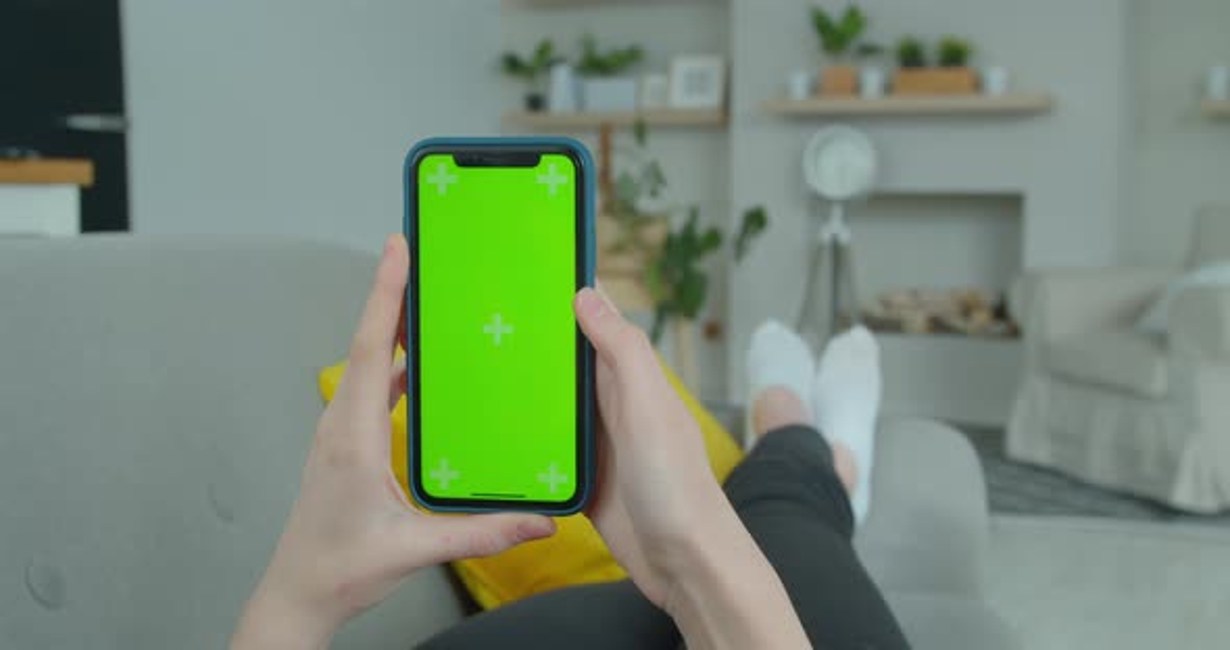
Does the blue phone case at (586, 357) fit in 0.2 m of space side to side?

yes

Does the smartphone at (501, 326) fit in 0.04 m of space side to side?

no

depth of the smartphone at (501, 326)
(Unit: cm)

78.2 cm

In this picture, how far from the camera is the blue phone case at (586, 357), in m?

0.775 m

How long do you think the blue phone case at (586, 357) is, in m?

0.151 m

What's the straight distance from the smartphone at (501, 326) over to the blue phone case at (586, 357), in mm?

38 mm

